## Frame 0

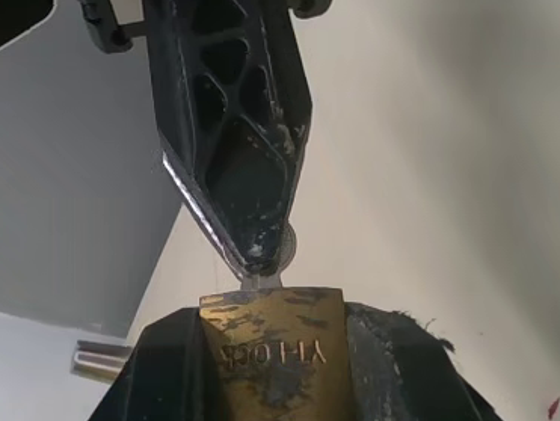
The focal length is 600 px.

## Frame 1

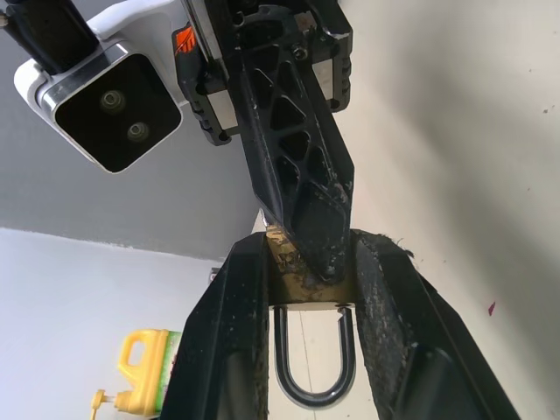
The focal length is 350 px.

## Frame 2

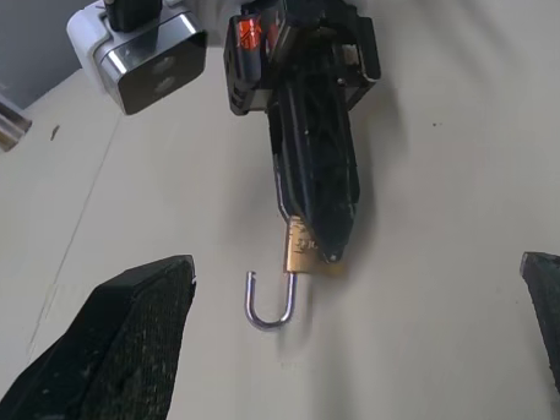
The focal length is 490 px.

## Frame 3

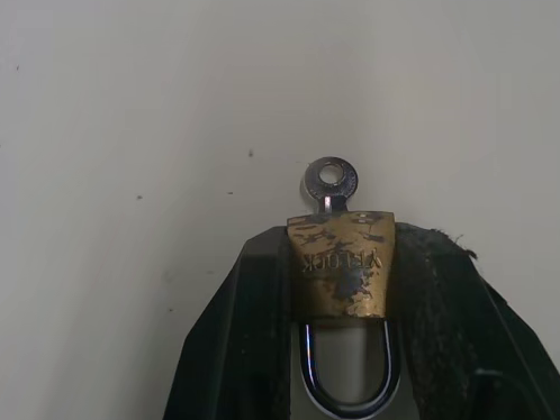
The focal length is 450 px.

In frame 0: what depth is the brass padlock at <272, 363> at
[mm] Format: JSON {"value_mm": 88}
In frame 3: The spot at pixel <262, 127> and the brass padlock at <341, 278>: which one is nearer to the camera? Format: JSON {"value": "brass padlock at <341, 278>"}
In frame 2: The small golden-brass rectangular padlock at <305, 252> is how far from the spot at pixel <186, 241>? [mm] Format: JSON {"value_mm": 103}
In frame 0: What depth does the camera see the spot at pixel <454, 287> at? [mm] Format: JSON {"value_mm": 219}
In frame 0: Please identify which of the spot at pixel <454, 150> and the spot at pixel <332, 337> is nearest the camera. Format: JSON {"value": "spot at pixel <332, 337>"}
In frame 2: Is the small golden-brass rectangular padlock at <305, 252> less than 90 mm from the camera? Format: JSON {"value": false}
